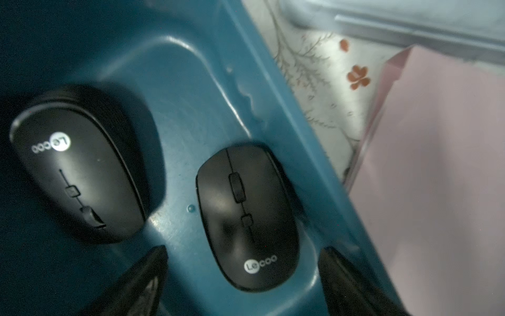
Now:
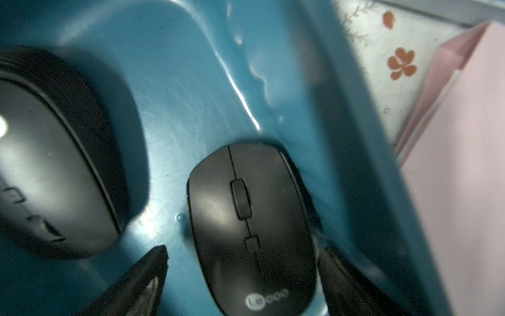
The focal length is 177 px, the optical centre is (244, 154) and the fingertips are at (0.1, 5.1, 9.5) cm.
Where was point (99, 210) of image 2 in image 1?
[131, 202]
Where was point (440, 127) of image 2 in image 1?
[388, 124]
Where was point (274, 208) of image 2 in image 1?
[263, 193]
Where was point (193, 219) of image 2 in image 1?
[202, 205]
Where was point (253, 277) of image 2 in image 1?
[249, 246]
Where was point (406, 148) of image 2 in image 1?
[366, 141]
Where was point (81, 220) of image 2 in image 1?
[117, 211]
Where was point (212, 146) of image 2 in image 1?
[213, 149]
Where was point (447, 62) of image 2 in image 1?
[391, 74]
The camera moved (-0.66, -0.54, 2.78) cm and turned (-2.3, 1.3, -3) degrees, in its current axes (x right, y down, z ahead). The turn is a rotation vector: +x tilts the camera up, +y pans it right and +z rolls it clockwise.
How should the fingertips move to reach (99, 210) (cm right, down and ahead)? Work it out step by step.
Match in image 1: (131, 202)
Lens distortion: small
Without the rotation = (131, 202) rotated by (2.3, -1.3, 3) degrees = (124, 189)
Parallax in x = 124 - 99 = 25 px
Pixels from centre = 124 - 244 = -120 px
Depth = (focal length × move right - pixels from centre × move ahead) / parallax = (177 × (-0.66) - (-120) × 2.78) / 25 = (-116.82 - (-333.6)) / 25 = 216.78 / 25 = 8.7 cm
Right of the camera = (x - centre x) × depth / focal length = (99 - 244) × 8.7 / 177 = -7.1 cm
Down from the camera = (y - centre y) × depth / focal length = (210 - 154) × 8.7 / 177 = 2.8 cm
From the fingertips = (right, down, depth) - fingertips = (-7.1, 2.8, 8.7) - (0.1, 5.1, 9.5) = (-7.2, -2.3, -0.8) cm
Would the fingertips close on that exact spot? no
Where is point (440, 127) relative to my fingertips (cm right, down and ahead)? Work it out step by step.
Match in image 1: (388, 124)
Lens distortion: small
Without the rotation = (388, 124) rotated by (2.3, -1.3, 3) degrees = (384, 125)
Parallax in x = 384 - 440 = -56 px
Pixels from centre = 384 - 244 = 140 px
Depth = (focal length × move right - pixels from centre × move ahead) / parallax = (177 × (-0.66) - 140 × 2.78) / (-56) = (-116.82 - 389.2) / (-56) = -506.02 / (-56) = 9.0 cm
Right of the camera = (x - centre x) × depth / focal length = (440 - 244) × 9.0 / 177 = 10.0 cm
Down from the camera = (y - centre y) × depth / focal length = (127 - 154) × 9.0 / 177 = -1.4 cm
From the fingertips = (right, down, depth) - fingertips = (10.0, -1.4, 9.0) - (0.1, 5.1, 9.5) = (9.9, -6.5, -0.5) cm
Would the fingertips close on that exact spot? no
